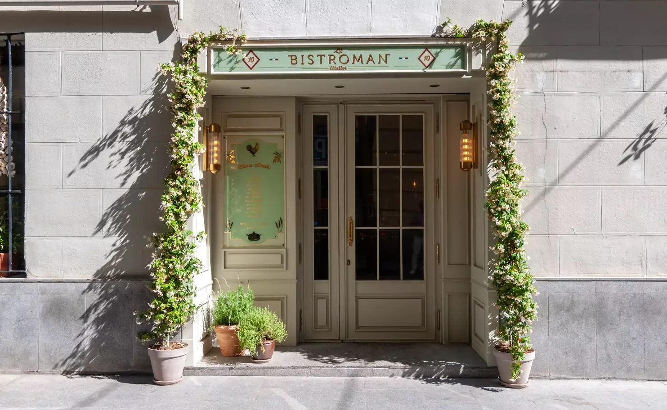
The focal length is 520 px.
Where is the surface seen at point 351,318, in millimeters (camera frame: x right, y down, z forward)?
(219, 1380, 6354)

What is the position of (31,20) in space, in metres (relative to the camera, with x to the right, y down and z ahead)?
(-3.17, -1.93, 5.54)

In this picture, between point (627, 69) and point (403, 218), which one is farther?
point (403, 218)

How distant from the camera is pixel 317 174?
21.1 feet

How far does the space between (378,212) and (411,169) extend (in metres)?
0.66

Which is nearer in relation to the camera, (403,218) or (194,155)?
(194,155)

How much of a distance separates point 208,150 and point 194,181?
0.61 metres

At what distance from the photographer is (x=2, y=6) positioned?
550cm

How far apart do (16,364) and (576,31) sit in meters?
6.74

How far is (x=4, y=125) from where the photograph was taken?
5774 millimetres

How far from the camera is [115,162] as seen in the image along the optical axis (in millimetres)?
5506

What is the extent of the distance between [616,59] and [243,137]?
162 inches

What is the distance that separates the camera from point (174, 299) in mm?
5099

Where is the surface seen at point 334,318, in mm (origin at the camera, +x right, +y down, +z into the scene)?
(17, 1386, 6356)

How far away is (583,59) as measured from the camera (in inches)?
209

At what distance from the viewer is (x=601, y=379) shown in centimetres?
524

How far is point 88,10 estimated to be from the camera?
5.51 m

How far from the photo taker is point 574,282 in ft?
17.3

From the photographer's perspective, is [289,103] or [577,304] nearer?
[577,304]

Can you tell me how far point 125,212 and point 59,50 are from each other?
1845 millimetres

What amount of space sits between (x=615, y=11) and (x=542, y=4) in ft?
2.45
